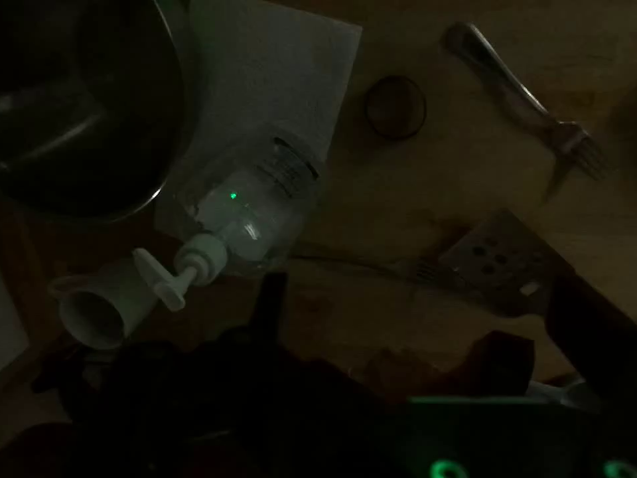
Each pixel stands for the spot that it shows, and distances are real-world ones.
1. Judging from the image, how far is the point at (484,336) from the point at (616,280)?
14.9 centimeters
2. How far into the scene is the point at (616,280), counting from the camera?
49.7 centimeters
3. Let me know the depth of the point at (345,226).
54.1 centimeters
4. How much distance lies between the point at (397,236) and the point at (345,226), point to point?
5.8 centimeters
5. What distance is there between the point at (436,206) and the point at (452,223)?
2.5 centimeters
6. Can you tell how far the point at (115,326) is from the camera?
57.9 centimeters
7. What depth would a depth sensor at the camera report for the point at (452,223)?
51.2 centimeters
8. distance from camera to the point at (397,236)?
53.3 centimeters
